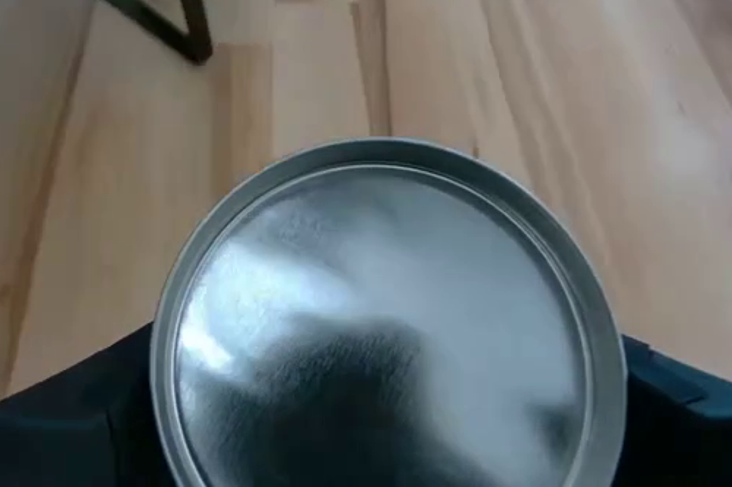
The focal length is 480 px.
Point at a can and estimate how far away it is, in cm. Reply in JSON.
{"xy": [385, 332], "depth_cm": 7.2}
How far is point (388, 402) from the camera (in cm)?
6.9
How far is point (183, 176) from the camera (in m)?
0.203
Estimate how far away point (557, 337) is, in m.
0.072
